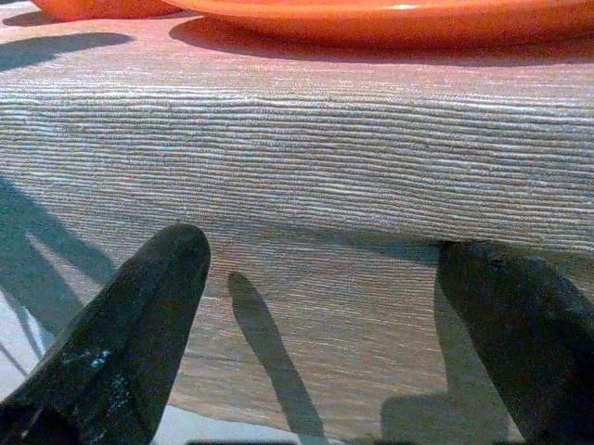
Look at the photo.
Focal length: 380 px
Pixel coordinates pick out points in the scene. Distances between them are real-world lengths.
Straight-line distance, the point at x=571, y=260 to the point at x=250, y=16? approx 9.7 centimeters
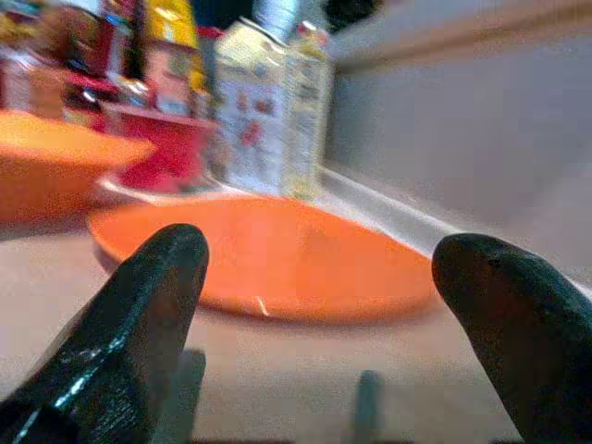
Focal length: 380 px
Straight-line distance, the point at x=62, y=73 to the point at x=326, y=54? approx 32.6 centimeters
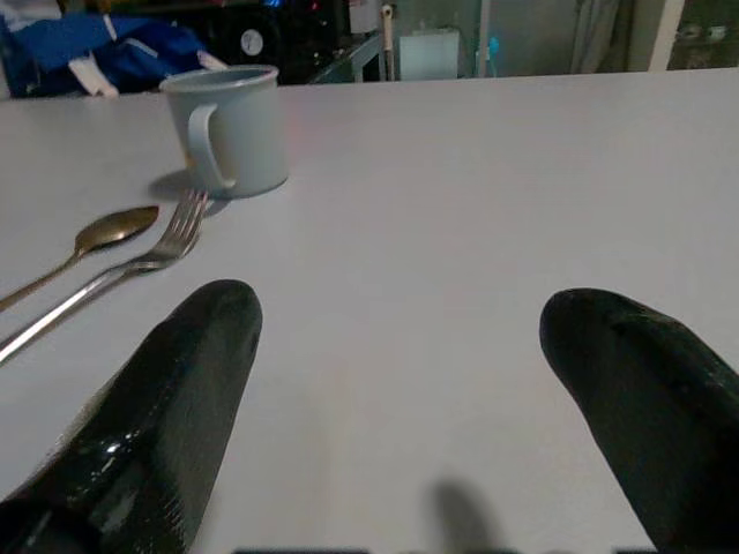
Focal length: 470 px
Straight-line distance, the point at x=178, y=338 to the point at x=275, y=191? approx 28.0 centimeters
